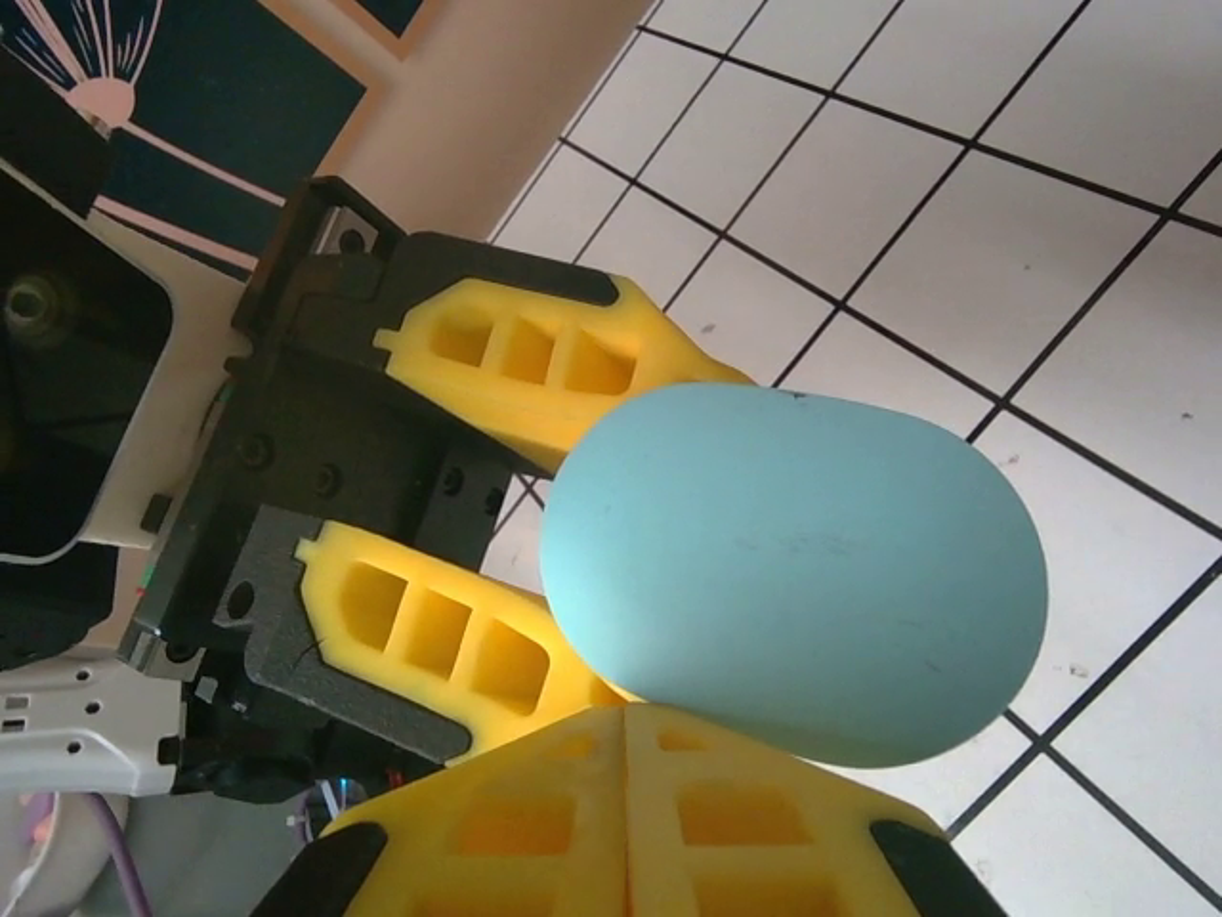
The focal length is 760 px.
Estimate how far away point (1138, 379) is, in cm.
30.1
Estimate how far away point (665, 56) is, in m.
0.541
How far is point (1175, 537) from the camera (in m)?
0.279
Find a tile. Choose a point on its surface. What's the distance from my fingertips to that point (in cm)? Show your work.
Where the fingertips would meet: pixel (627, 744), depth ≈ 9.3 cm
Tile: pixel (860, 170), depth ≈ 41.2 cm
Ahead = object depth − fingertip depth = 41.2 − 9.3 = 31.9 cm
Right of the fingertips ≈ 13.5 cm
Down from the fingertips ≈ -19.6 cm
Total distance = √(ahead² + right² + down²) = √(31.9² + 13.5² + (-19.6)²) = 39.8 cm
